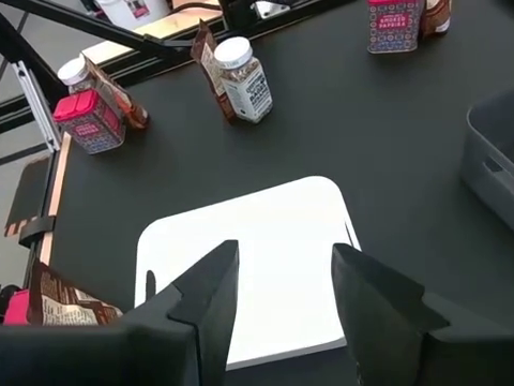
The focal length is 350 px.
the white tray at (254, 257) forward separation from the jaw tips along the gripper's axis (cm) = 16.6
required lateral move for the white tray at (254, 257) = left
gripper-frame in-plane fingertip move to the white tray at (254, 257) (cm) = left by 1.2; down by 10.1
